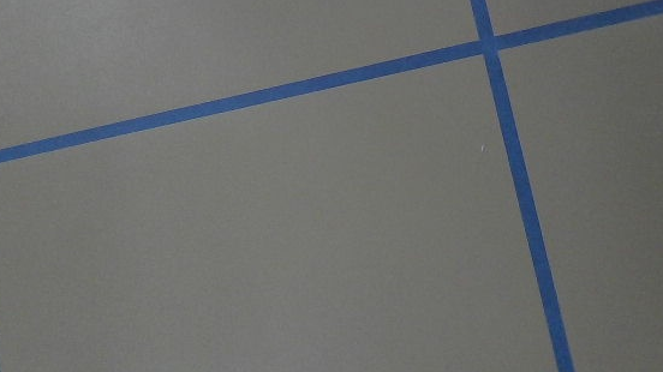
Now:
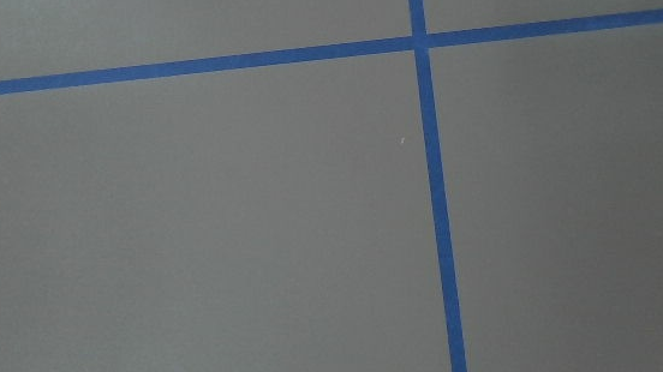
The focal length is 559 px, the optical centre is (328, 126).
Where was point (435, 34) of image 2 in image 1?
[502, 35]
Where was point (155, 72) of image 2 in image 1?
[226, 106]
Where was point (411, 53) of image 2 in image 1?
[480, 57]
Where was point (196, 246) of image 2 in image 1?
[286, 274]
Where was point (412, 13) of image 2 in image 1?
[477, 17]
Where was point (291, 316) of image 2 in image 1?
[388, 335]
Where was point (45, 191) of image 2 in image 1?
[135, 233]
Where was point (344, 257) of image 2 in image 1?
[435, 272]
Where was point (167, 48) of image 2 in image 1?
[235, 81]
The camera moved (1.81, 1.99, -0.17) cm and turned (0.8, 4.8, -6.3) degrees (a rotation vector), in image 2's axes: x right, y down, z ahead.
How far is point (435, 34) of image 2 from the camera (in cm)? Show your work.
Match in image 1: (502, 35)
Lens distortion: small
Corrected for the turn = (502, 35) rotated by (-0.8, -4.8, 6.3) degrees = (460, 62)
Disparity in y = 62 − 34 = 28 px
Pixels from centre = 62 − 126 = -64 px
Depth = (focal length × move down − pixels from centre × move ahead) ÷ disparity = (559 × 1.99 − (-64) × (-0.17)) ÷ 28 = (1112.41 − 10.88) ÷ 28 = 1101.53 ÷ 28 = 39.3 cm
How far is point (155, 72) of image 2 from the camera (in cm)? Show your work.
Match in image 1: (226, 106)
Lens distortion: small
Corrected for the turn = (226, 106) rotated by (-0.8, -4.8, 6.3) degrees = (179, 100)
Disparity in y = 100 − 72 = 28 px
Pixels from centre = 100 − 126 = -26 px
Depth = (focal length × move down − pixels from centre × move ahead) ÷ disparity = (559 × 1.99 − (-26) × (-0.17)) ÷ 28 = (1112.41 − 4.42) ÷ 28 = 1107.99 ÷ 28 = 39.6 cm
